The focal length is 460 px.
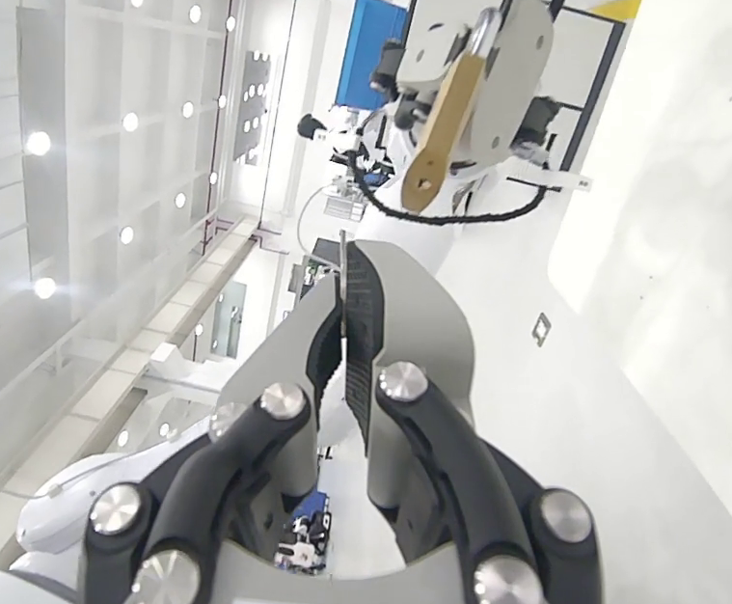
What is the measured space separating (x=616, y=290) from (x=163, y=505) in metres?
0.495

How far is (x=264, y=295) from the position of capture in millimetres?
6516

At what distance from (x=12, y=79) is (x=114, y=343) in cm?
303.5

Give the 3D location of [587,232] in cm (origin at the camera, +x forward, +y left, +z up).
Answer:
(54.8, -25.8, 8.2)

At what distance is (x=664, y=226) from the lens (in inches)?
16.56

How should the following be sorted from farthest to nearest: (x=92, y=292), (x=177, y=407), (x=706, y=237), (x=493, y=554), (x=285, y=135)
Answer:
(x=285, y=135) → (x=177, y=407) → (x=92, y=292) → (x=706, y=237) → (x=493, y=554)

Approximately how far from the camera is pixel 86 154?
4.190 m

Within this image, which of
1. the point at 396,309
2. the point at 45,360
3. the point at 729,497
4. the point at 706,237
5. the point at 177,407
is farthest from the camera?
the point at 177,407

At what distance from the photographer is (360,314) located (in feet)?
0.370

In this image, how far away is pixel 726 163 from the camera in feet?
1.170

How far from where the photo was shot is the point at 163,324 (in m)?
5.811

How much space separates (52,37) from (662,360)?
4.784m

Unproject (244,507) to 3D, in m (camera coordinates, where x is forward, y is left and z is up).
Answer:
(0.079, 0.020, -0.035)

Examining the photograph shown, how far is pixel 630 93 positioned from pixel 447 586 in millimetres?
580

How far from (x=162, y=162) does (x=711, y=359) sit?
608.8 cm

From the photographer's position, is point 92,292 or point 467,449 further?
point 92,292

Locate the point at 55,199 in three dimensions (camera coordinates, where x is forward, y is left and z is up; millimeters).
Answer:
(3937, 2866, 958)

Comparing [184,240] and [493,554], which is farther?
[184,240]

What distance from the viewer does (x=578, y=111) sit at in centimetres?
186.2

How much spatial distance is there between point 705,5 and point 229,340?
6.630 metres

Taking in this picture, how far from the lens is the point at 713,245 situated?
0.360 metres

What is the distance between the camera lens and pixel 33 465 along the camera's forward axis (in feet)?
13.470
